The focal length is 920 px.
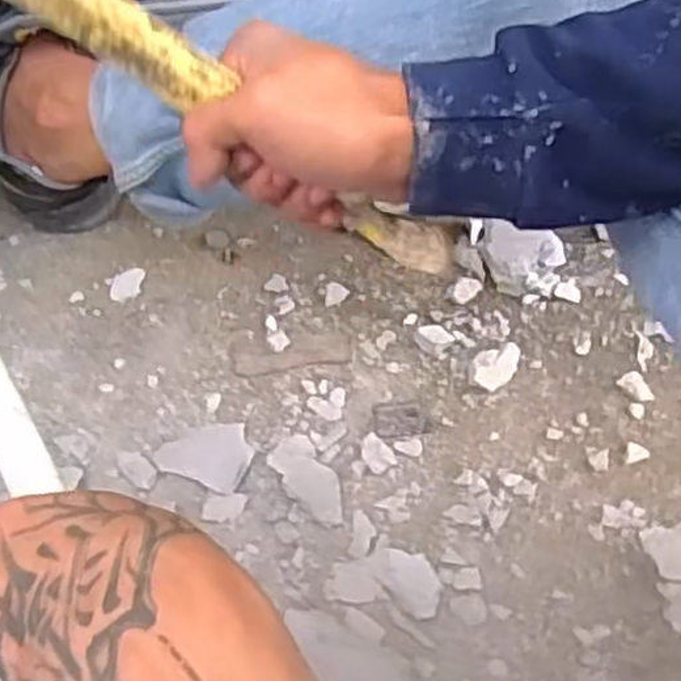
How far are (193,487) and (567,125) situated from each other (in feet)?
1.140

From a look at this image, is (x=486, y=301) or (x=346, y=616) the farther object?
(x=486, y=301)

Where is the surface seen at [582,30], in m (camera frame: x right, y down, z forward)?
(0.087, -0.112, 0.327)

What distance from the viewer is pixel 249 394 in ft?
2.044

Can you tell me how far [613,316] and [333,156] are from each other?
0.378m

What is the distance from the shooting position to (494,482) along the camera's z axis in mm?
582

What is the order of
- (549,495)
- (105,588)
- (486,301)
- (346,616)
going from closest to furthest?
1. (105,588)
2. (346,616)
3. (549,495)
4. (486,301)

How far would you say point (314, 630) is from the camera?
508 millimetres

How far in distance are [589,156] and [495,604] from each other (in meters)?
0.299

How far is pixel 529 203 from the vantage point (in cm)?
35.3

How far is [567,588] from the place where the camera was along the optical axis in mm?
543

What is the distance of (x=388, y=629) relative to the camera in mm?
522

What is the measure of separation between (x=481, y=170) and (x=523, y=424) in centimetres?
29.9

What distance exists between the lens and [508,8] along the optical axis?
40.8cm

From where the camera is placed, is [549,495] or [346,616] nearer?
[346,616]

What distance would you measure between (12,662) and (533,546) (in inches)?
13.18

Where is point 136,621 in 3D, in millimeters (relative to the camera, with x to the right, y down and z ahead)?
(-62, 85, 283)

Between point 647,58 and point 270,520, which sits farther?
point 270,520

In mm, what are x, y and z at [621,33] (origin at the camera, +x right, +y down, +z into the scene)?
(100, -109, 323)

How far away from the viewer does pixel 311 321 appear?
2.167ft

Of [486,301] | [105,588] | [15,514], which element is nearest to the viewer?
[105,588]

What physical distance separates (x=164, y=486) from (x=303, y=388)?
0.375 feet

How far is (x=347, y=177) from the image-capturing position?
346mm
